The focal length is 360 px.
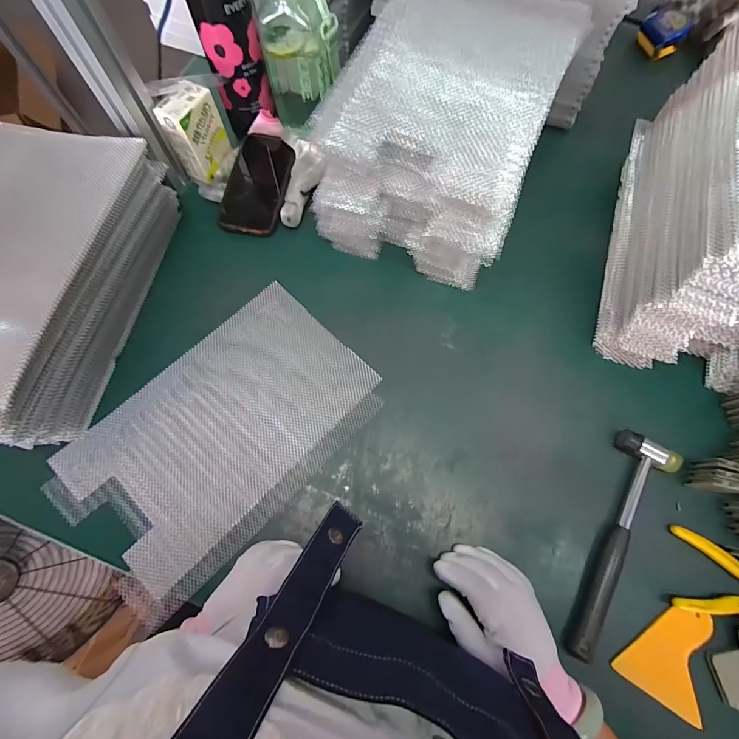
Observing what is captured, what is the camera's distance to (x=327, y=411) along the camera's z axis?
0.42m

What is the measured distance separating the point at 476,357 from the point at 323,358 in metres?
0.19

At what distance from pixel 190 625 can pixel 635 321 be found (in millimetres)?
541

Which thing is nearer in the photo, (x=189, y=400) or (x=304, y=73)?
(x=189, y=400)

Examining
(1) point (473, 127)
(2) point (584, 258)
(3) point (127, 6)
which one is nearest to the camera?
(1) point (473, 127)

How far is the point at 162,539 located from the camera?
37.5 centimetres

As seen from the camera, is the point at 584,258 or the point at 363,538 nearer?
the point at 363,538

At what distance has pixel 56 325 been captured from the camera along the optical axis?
365mm

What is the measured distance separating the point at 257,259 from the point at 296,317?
0.12 metres

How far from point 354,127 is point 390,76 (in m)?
0.07

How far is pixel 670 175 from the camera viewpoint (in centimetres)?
41.4

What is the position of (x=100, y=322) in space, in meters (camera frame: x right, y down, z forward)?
(-0.307, -0.053, 0.414)

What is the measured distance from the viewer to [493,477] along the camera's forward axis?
0.41 meters

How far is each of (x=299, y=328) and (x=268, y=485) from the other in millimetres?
193

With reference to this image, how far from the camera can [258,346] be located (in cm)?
44.3

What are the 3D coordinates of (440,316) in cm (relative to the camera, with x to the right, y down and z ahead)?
(9.3, -6.8, 47.4)

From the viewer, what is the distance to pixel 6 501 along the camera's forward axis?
578 millimetres

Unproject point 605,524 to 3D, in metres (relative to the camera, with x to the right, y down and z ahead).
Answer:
(0.252, 0.166, 0.380)

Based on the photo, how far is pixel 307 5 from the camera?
42.7 centimetres

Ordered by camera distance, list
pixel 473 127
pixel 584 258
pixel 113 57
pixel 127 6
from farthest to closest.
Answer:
pixel 127 6
pixel 584 258
pixel 113 57
pixel 473 127

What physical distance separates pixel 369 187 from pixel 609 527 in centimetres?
44.9

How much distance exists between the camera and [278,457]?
40.5 centimetres

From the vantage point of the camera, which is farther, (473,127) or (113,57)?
(113,57)
